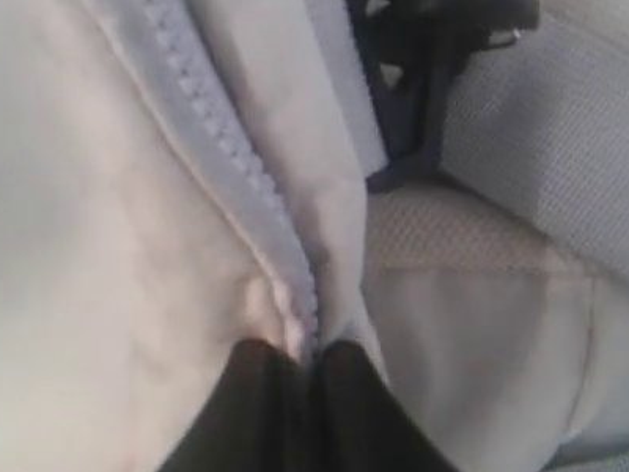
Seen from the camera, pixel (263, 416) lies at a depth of 9.3cm.
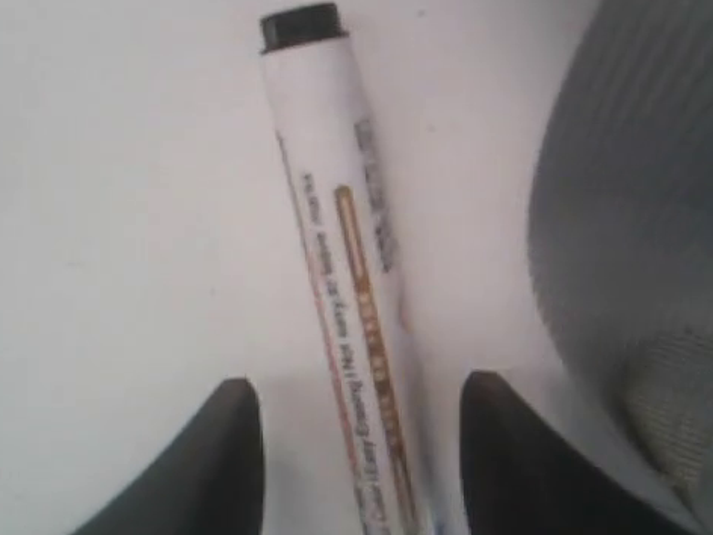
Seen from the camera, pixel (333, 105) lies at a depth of 11.2cm.
